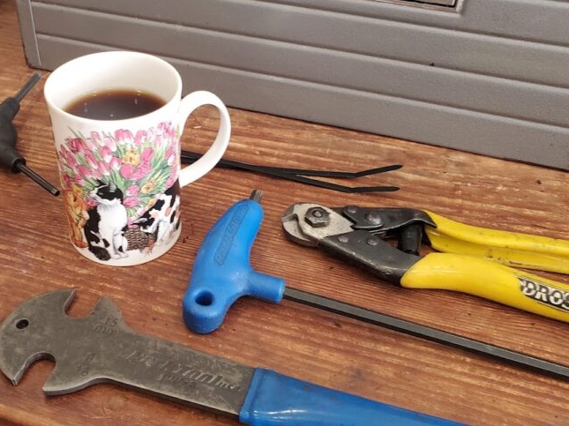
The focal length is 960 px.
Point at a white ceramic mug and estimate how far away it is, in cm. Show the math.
Pixel: (125, 156)
Edge pixels: (123, 51), (129, 265)
Apparent size = sqrt((129 - 123)^2 + (265 - 51)^2) = 214 px
Physical size: about 10.0 cm
Depth = focal length * physical size / apparent size = 960 * 10.0 / 214 = 44.9 cm
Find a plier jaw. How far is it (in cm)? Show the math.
Pixel: (360, 235)
Edge pixels: (282, 221), (418, 246)
Apparent size = sqrt((418 - 282)^2 + (246 - 221)^2) = 138 px
Physical size: about 6.9 cm
Depth = focal length * physical size / apparent size = 960 * 6.9 / 138 = 48.0 cm
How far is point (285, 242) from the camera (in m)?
0.49
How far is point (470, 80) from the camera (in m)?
0.52
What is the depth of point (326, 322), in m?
0.45
